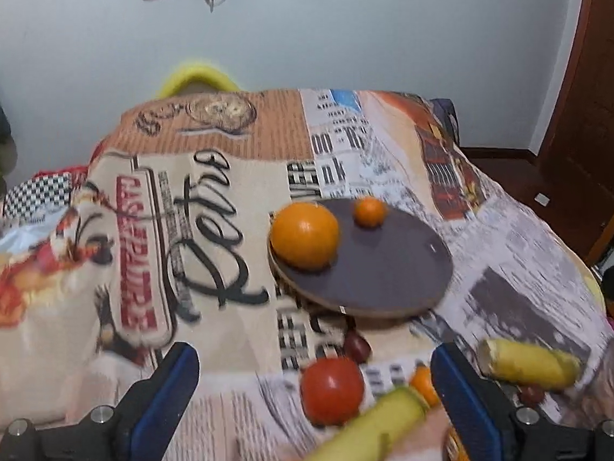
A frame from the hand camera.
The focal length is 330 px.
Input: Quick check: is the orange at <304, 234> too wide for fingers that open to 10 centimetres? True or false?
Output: false
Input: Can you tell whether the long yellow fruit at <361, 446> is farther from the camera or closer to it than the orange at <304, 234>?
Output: closer
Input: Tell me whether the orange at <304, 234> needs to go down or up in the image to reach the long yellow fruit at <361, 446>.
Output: down
